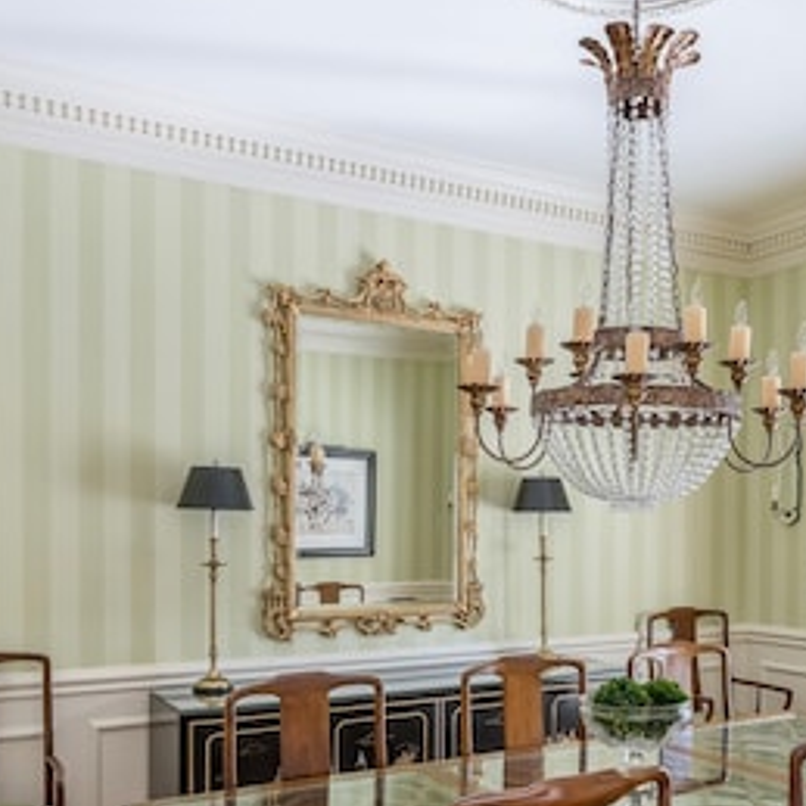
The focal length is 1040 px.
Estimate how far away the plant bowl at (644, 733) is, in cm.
246.2
